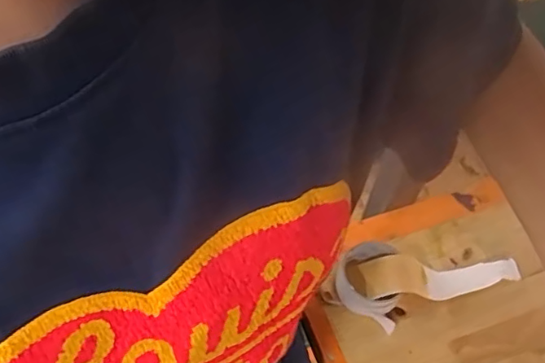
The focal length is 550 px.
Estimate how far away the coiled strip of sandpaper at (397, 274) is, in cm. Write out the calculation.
Opposite edges: (339, 258), (518, 280)
Actual span ≈ 22.7 cm
Span in pixels = √((518 − 339)² + (280 − 258)²) = 180 px
Distance = focal length × actual span ÷ span in pixels = 550 × 22.7 ÷ 180 = 69.4 cm
